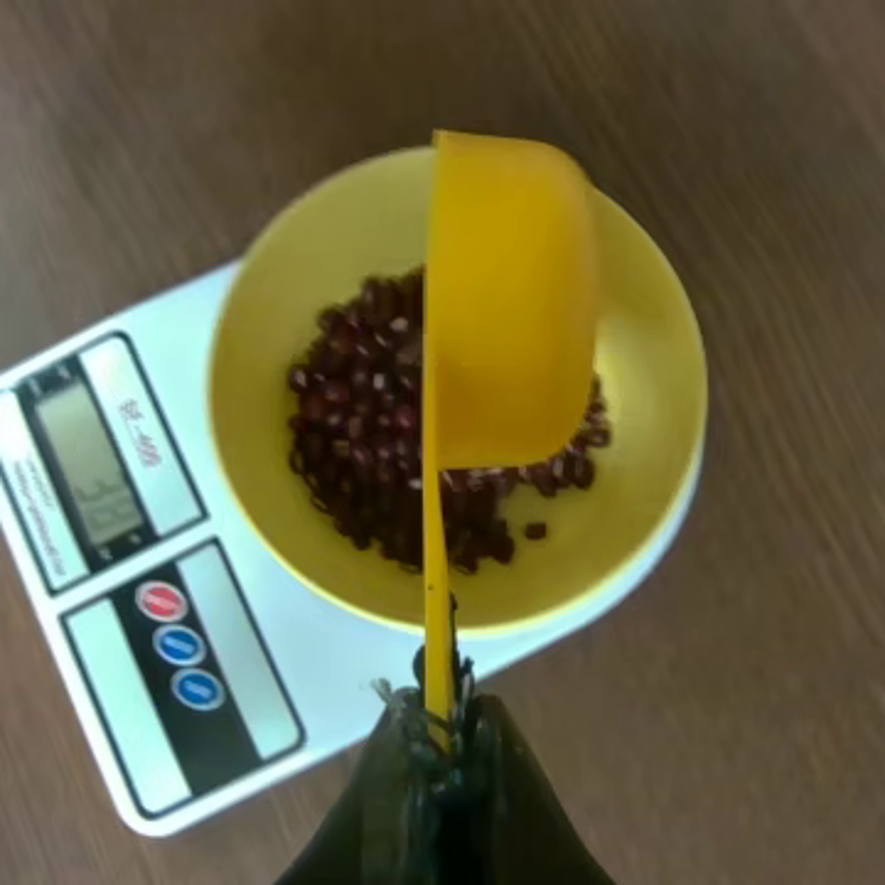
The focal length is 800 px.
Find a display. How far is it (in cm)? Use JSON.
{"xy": [70, 419], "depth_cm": 25.2}
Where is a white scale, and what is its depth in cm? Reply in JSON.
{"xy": [217, 667], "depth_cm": 23.9}
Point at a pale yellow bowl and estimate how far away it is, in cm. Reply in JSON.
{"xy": [350, 234], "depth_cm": 21.6}
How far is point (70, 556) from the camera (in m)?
0.246
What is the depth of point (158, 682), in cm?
23.9
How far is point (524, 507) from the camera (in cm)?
23.1
